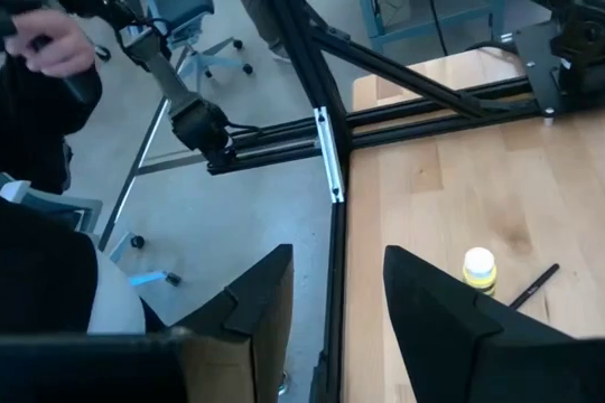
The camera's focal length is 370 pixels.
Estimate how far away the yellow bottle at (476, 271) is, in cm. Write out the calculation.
True size ≈ 3.2 cm
Endpoints: (462, 271), (496, 271)
Size in pixels = 496 − 462 = 34 px
Depth = focal length × true size ÷ size in pixels = 370 × 3.2 ÷ 34 = 34.8 cm
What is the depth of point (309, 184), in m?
1.766
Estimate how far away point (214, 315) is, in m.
0.064
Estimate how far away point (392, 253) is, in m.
0.101
